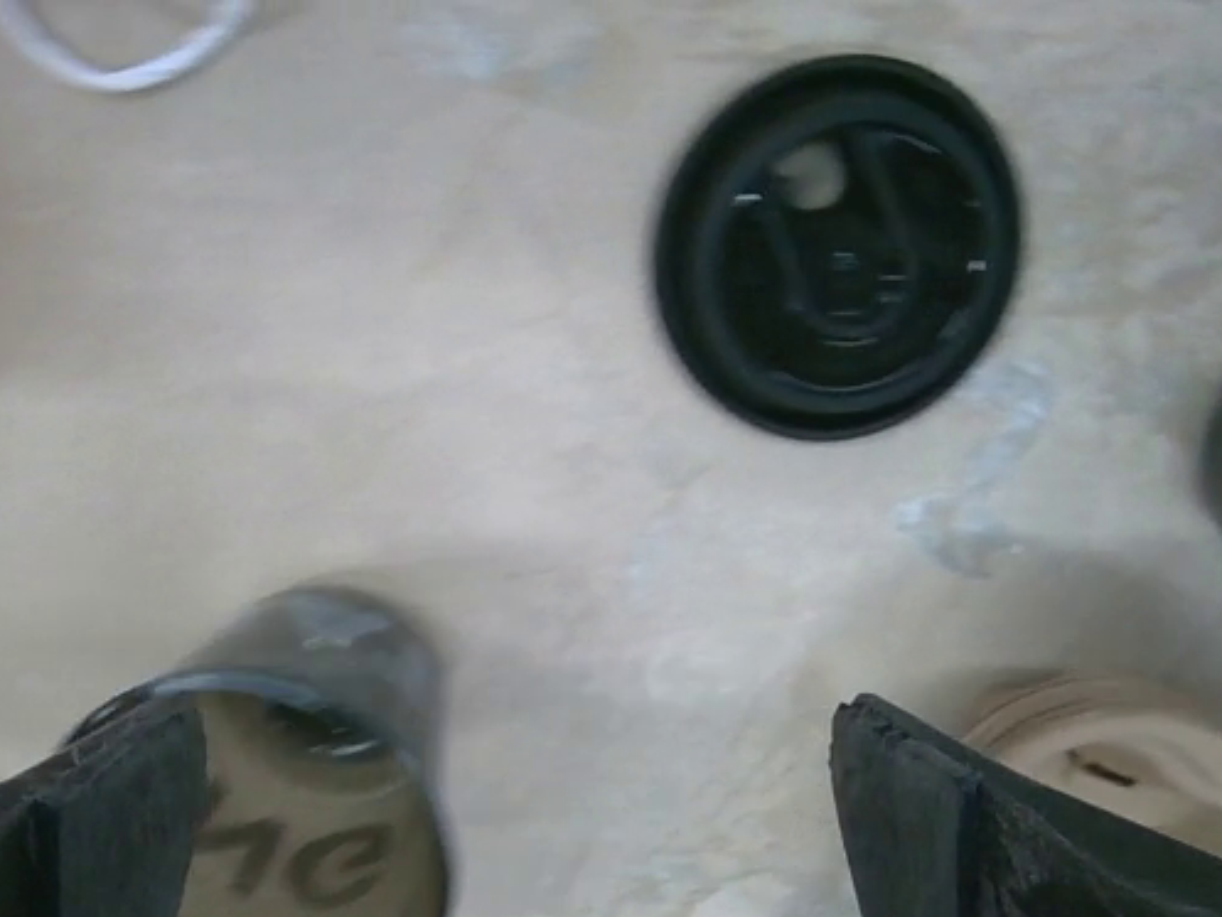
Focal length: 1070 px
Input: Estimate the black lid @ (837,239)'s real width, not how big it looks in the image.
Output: 8.4 centimeters
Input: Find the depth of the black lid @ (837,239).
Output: 24.6 centimeters
